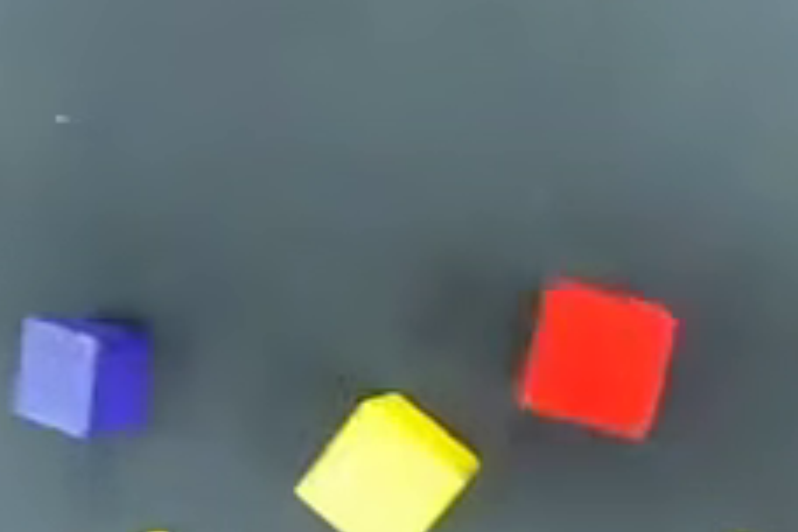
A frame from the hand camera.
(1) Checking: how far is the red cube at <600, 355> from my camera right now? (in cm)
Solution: Roughly 16.4 cm from the viewpoint.
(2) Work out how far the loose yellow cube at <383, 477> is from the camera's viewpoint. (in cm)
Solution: Its depth is about 17.0 cm.
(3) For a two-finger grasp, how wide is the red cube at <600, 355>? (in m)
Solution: Approximately 0.033 m.
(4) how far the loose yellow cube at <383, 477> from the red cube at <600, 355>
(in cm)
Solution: Close to 5.8 cm.
